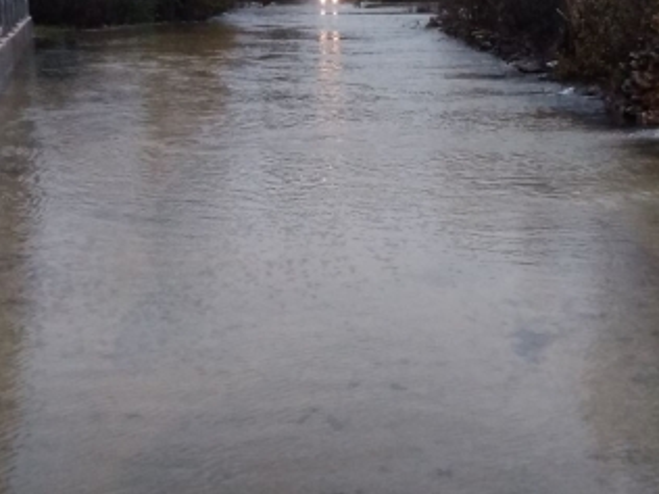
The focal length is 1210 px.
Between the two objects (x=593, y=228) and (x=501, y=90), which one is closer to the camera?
(x=593, y=228)

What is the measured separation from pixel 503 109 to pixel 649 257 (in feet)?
21.7

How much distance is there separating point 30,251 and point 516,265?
2581mm

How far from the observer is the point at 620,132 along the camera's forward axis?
10676 millimetres

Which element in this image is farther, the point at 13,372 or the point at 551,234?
the point at 551,234

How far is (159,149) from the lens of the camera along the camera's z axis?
1001 cm

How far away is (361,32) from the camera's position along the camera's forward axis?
28522mm

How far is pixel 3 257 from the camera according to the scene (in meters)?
6.49

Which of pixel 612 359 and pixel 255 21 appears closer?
pixel 612 359

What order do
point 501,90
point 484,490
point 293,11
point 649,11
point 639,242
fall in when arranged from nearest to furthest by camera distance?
point 484,490 < point 639,242 < point 649,11 < point 501,90 < point 293,11

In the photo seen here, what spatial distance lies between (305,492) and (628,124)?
8288mm

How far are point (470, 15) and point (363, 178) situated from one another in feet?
52.6

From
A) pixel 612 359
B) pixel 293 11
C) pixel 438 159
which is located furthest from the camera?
pixel 293 11

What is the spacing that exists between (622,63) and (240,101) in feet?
13.9

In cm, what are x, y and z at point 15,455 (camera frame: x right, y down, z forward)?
(-98, 65, 398)

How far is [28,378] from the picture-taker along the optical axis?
4.67 metres

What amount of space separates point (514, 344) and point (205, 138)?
6133 millimetres

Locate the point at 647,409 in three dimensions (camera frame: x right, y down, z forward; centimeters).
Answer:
(111, 57, 416)

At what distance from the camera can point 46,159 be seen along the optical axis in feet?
31.6

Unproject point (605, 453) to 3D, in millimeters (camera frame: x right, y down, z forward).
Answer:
(880, 659, 3818)

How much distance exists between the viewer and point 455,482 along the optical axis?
144 inches

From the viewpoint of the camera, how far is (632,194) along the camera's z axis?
779cm

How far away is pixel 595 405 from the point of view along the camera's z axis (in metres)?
4.21
